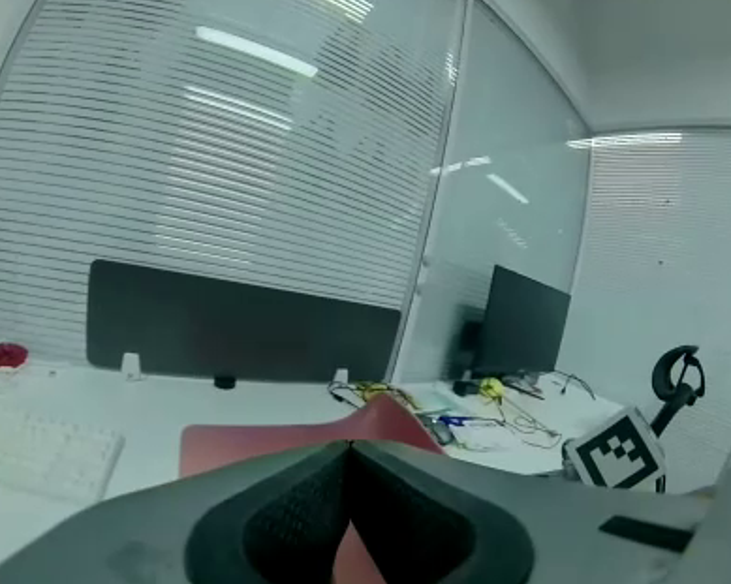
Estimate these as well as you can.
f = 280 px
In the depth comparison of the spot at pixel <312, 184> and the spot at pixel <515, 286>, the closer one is the spot at pixel <312, 184>.
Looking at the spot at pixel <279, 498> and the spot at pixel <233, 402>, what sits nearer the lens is the spot at pixel <279, 498>.
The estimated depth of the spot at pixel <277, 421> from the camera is fifty-two centimetres.
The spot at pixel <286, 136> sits sixty-two centimetres from the camera.
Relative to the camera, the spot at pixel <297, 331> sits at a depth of sixty-eight centimetres.
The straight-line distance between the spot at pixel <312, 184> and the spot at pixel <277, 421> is fifty-six centimetres.
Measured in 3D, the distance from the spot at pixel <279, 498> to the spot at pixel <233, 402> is fifty-seven centimetres.
